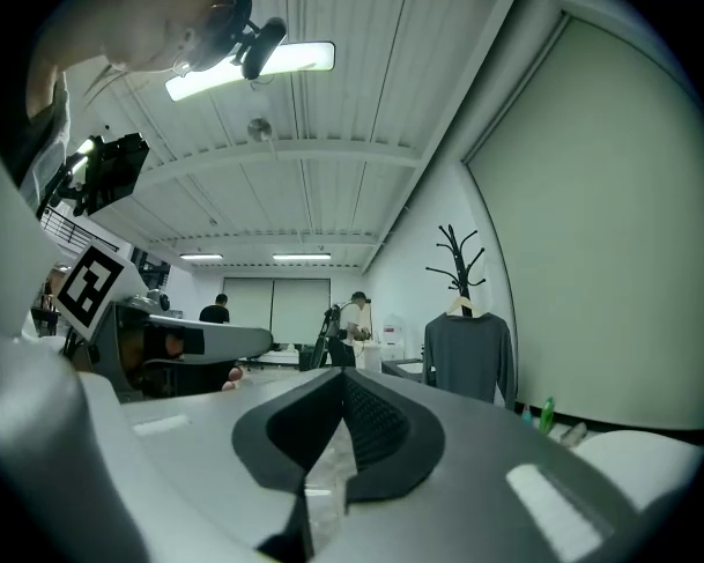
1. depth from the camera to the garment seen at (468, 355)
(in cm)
77.7 cm
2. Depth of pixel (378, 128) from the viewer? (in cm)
144.3 cm
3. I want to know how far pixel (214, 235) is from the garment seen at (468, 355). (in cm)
465.6 cm
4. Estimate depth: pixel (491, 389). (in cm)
64.8 cm
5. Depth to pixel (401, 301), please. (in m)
2.797 m
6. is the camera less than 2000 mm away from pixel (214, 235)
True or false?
false
